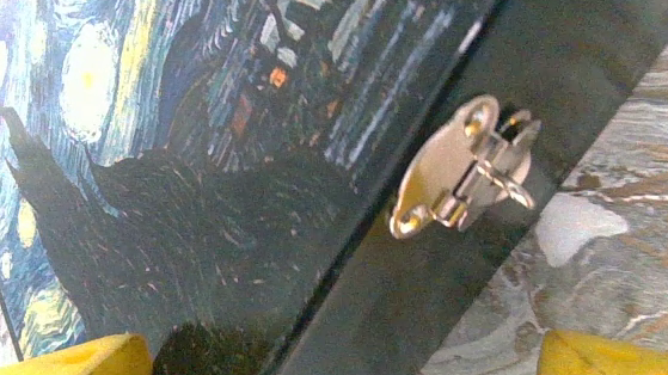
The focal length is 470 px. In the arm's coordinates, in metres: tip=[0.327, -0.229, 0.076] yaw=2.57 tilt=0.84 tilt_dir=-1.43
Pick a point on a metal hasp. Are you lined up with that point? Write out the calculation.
Metal hasp: pixel (471, 165)
Where the gripper would land if lowered vertically: (336, 356)
Gap right in the picture ≈ 0.032 m
Gap up in the picture ≈ 0.034 m
Picture right, in the arm's axes = (cos(yaw), sin(yaw)) = (cos(2.57), sin(2.57)) = (-0.841, 0.541)
Picture up, in the arm's axes = (-sin(yaw), cos(yaw)) = (-0.541, -0.841)
Move = gap right * picture right + gap up * picture up = 0.032 * (-0.841, 0.541) + 0.034 * (-0.541, -0.841) = (-0.045, -0.011) m
Target = tip + move = (0.327, -0.229) + (-0.045, -0.011) = (0.282, -0.240) m
Length of the move = sqrt((-0.045)^2 + (-0.011)^2) = 0.046 m
Lined up (within 0.02 m)? 0.046 >= 0.02, so no
